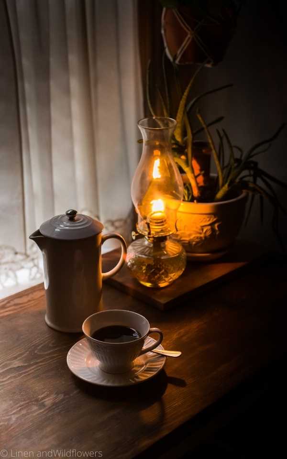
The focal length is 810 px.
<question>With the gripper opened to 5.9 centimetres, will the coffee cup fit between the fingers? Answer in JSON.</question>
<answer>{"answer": false}</answer>
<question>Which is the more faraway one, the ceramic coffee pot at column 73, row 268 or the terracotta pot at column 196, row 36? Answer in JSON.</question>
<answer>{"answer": "terracotta pot"}</answer>
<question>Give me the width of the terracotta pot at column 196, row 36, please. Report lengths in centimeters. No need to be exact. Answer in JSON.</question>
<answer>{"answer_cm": 14}</answer>
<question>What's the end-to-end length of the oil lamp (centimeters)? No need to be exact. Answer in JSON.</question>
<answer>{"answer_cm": 32}</answer>
